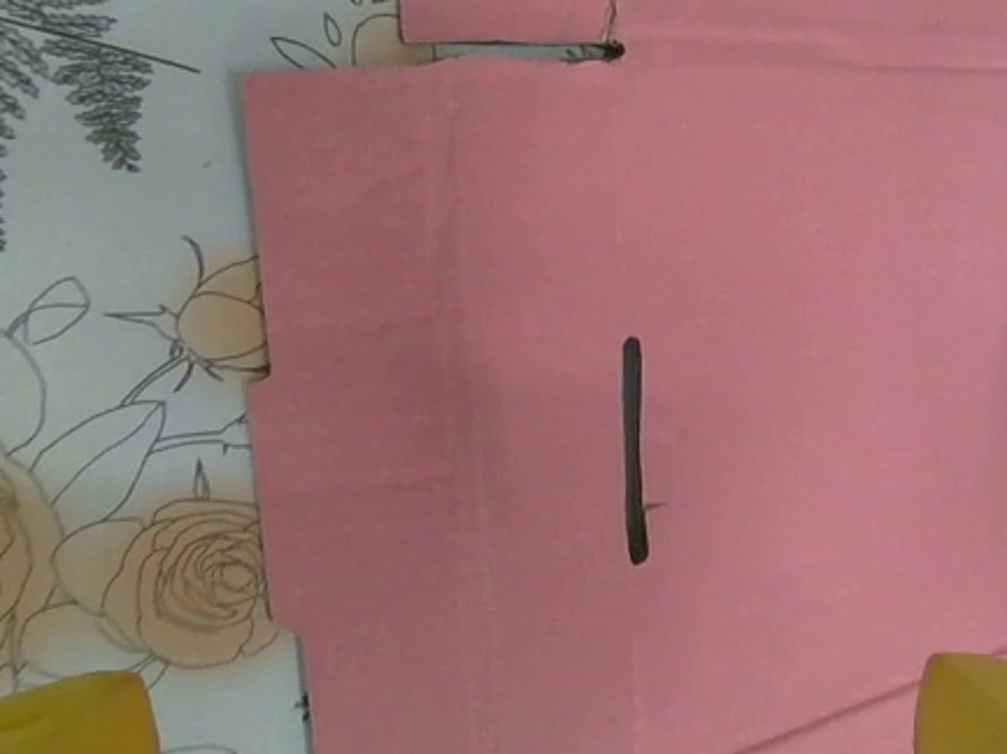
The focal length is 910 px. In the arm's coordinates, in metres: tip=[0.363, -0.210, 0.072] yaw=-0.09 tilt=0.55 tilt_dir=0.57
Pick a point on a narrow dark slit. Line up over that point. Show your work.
Narrow dark slit: pixel (636, 524)
Where the gripper would land: (372, 554)
Error right in the image ~ 0.048 m
Error up in the image ~ -0.002 m
Image right, in the arm's axes = (cos(yaw), sin(yaw)) = (cos(-0.09), sin(-0.09)) = (0.996, -0.090)
Image up, in the arm's axes = (-sin(yaw), cos(yaw)) = (0.090, 0.996)
Move = error right * image right + error up * image up = 0.048 * (0.996, -0.090) + (-0.002) * (0.090, 0.996) = (0.048, -0.006) m
New position = tip + move = (0.363, -0.210) + (0.048, -0.006) = (0.411, -0.216) m
Distance to move = sqrt(0.048**2 + (-0.006)**2) = 0.048 m
Lined up before moving (within 0.02 m)? 0.048 >= 0.02, so no
